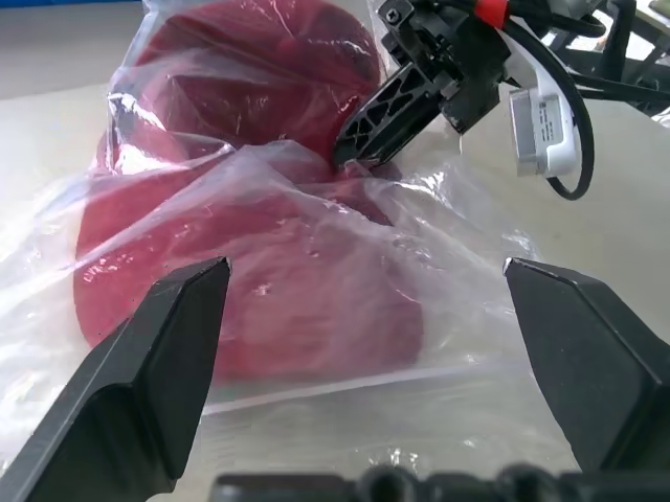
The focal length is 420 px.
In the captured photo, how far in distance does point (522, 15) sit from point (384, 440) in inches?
6.92

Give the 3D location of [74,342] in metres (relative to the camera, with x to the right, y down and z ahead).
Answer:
(-0.086, 0.029, 0.134)

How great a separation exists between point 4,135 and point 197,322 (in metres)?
0.160

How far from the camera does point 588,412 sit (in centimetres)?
7.0

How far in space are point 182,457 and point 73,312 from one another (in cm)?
9.1

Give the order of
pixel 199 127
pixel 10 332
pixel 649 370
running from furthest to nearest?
pixel 199 127, pixel 10 332, pixel 649 370

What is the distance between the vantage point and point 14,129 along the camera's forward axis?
175 mm

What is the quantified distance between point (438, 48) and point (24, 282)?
186mm

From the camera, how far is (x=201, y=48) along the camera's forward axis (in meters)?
0.188

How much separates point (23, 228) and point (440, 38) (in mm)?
181

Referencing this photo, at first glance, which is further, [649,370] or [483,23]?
[483,23]

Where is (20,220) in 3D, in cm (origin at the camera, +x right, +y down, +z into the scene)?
(-11.5, -1.2, 14.7)

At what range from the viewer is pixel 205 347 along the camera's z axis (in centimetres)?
8.3

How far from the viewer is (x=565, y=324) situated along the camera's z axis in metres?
0.078

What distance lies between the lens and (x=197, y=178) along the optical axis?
15.7cm

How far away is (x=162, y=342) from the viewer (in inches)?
2.55

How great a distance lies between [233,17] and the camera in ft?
0.627

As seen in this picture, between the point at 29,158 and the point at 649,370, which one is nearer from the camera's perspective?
the point at 649,370

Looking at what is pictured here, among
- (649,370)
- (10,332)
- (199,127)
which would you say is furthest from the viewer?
(199,127)

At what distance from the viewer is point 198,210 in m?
0.144

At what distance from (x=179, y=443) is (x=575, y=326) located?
74 millimetres

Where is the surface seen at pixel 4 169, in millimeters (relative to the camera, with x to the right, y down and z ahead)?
(-131, -33, 159)

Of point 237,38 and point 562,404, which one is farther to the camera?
point 237,38
